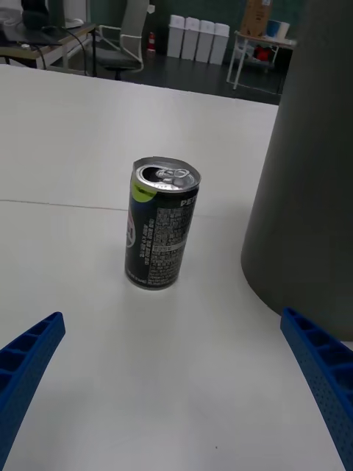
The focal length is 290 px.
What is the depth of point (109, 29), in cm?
384.0
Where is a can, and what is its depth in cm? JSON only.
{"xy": [162, 200], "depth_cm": 20.0}
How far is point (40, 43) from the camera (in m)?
1.291
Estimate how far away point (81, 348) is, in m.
0.211
